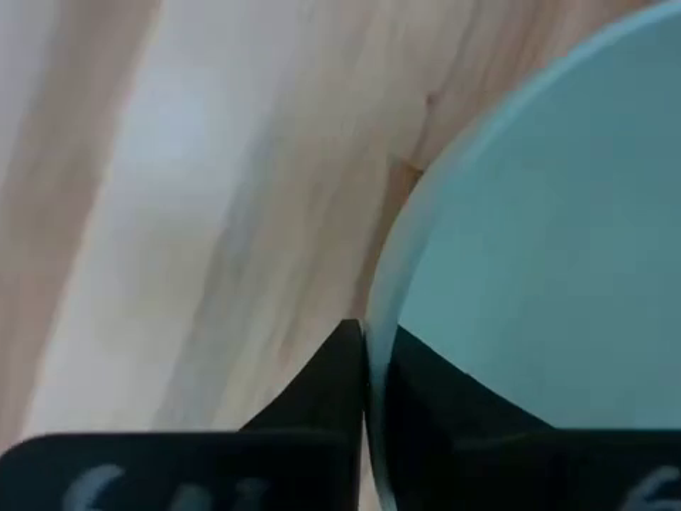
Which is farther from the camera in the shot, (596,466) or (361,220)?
(361,220)

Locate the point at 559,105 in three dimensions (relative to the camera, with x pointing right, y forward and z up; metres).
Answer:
(0.047, 0.100, 0.032)

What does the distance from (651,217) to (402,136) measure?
0.080 meters

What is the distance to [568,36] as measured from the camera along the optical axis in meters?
0.169

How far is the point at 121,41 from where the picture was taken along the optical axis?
0.145m

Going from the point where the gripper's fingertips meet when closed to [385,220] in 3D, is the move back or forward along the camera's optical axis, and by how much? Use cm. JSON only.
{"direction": "forward", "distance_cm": 6.0}

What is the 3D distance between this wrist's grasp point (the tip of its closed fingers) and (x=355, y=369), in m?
0.032

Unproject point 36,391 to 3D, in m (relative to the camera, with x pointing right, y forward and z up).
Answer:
(-0.110, 0.160, -0.049)

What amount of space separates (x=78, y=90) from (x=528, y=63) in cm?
15.5

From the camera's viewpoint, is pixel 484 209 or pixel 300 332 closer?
pixel 484 209

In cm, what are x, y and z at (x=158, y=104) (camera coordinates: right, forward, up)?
(-6.1, 15.0, 5.0)

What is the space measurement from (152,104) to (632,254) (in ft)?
0.494

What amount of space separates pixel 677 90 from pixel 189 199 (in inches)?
5.45

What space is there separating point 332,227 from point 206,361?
2.68 inches

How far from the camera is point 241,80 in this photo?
0.153 m

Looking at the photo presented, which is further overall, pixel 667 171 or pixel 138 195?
pixel 138 195

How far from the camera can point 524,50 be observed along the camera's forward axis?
0.547ft

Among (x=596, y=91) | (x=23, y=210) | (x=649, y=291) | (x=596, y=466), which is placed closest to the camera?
(x=596, y=466)

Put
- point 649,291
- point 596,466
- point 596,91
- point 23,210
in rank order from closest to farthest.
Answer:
point 596,466 < point 596,91 < point 649,291 < point 23,210

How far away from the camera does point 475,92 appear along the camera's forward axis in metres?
0.167

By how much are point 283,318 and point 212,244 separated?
0.123 feet

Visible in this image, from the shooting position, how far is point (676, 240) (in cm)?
12.4

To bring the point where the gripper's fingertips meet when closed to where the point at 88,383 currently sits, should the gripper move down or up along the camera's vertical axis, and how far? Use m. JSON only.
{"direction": "down", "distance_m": 0.027}

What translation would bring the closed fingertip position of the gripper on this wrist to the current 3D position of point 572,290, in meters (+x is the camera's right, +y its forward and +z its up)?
(0.056, 0.015, 0.011)

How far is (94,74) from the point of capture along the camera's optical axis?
0.145 m

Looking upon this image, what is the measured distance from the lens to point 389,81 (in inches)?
6.34

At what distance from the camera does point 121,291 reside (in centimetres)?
15.9
